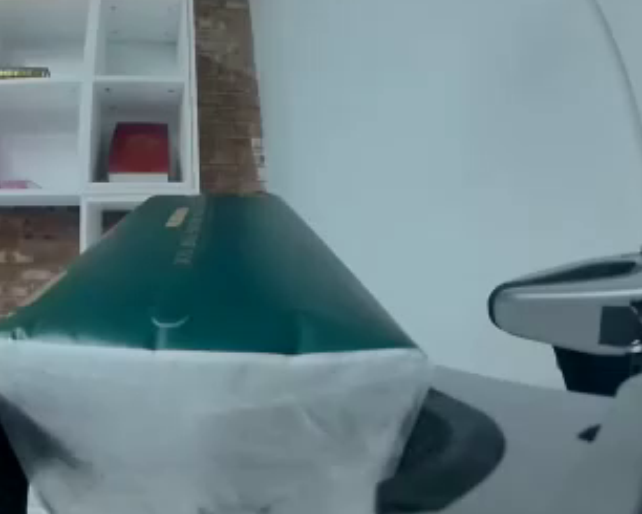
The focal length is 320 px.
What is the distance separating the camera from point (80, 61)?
0.74 metres

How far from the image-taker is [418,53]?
21.84 inches

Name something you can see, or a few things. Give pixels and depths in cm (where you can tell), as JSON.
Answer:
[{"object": "pack", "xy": [204, 301]}, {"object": "shelf", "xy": [38, 129], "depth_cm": 68.5}]

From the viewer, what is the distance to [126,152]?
737 millimetres

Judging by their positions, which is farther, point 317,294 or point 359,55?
point 359,55

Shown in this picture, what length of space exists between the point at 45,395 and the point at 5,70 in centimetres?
99.8

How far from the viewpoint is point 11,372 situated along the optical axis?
0.05 meters

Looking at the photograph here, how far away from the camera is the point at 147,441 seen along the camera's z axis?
67 mm

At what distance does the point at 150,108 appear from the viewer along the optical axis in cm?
82.2

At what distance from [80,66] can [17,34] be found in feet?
0.88

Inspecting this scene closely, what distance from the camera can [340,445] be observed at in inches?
3.40

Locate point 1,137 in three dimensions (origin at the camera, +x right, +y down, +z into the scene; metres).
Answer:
(-1.001, -0.370, 0.616)

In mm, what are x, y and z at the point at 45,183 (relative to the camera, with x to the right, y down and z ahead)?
(-845, -213, 715)

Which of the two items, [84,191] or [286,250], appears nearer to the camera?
[286,250]

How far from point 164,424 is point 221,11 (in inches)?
59.65

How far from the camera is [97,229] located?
750 mm

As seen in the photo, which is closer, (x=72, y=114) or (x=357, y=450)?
(x=357, y=450)

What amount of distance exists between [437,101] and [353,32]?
0.32 metres
